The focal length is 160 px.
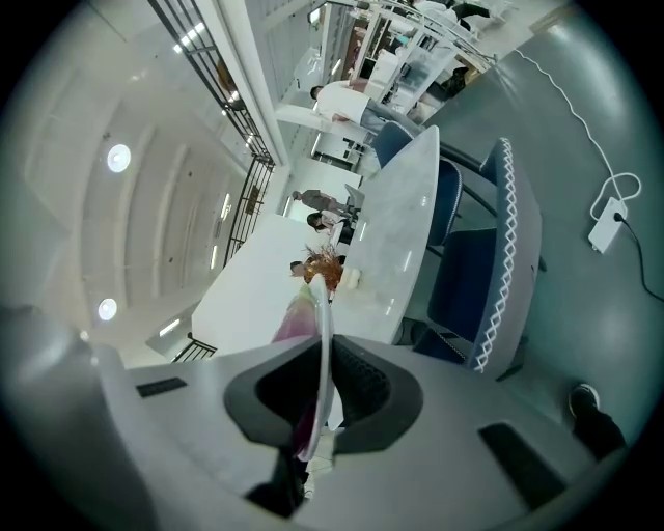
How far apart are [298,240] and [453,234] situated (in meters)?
3.12

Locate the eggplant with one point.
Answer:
[293, 317]

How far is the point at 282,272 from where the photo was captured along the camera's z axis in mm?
3543

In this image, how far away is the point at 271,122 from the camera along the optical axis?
243.6 cm

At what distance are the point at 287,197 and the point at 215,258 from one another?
5272 millimetres

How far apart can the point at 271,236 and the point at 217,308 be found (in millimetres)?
2460

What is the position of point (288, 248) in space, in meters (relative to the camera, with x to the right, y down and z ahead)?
(-0.934, -0.305, 3.447)

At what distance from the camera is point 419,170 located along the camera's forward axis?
1.337 ft

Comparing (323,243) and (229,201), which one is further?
(229,201)

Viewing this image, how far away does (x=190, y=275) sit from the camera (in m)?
5.94

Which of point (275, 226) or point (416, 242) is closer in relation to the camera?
point (416, 242)

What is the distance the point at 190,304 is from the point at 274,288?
522.7 cm

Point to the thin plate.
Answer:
(324,341)

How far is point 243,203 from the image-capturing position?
16.357 ft

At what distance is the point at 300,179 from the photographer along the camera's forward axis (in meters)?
5.49

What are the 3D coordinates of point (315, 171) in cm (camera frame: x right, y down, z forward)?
(-56.1, -344.6, 550.2)

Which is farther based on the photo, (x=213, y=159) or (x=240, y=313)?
(x=213, y=159)

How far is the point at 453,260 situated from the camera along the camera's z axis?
0.56m

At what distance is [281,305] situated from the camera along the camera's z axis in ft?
12.15
